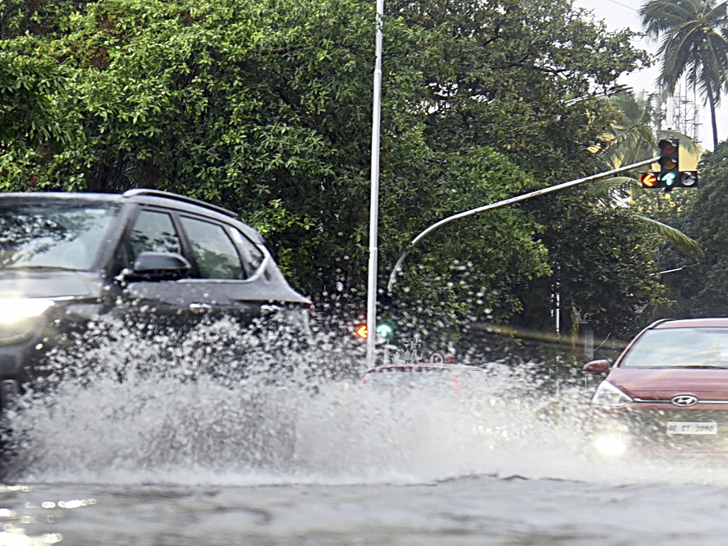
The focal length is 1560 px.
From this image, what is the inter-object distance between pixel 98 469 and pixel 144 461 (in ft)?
0.83

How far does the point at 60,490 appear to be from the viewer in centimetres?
547

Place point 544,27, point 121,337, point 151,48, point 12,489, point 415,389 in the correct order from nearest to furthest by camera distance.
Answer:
1. point 12,489
2. point 121,337
3. point 415,389
4. point 151,48
5. point 544,27

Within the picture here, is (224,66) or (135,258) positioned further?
(224,66)

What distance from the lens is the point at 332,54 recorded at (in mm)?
28453

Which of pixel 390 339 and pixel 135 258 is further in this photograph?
pixel 390 339

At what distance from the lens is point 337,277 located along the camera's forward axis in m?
30.8

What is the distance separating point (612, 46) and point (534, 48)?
2571 millimetres

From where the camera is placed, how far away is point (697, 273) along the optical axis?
224 feet

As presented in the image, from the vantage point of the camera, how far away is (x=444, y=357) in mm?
39144

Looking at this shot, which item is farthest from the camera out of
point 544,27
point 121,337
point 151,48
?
point 544,27

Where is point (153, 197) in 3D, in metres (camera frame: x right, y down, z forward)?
(-1.03, -0.37, 7.57)

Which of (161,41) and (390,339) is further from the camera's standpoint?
(390,339)

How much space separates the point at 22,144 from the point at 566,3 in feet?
83.5

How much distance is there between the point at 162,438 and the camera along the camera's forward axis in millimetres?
6537

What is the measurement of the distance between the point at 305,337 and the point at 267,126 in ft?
61.5

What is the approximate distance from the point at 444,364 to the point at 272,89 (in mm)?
8423

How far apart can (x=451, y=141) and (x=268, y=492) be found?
33216mm

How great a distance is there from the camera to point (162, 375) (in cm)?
673

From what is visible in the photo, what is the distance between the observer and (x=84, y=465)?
6154mm

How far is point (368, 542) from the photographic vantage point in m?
4.26

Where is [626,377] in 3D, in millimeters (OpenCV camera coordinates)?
(2103, 840, 12767)

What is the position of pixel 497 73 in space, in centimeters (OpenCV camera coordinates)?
(338, -507, 4021)
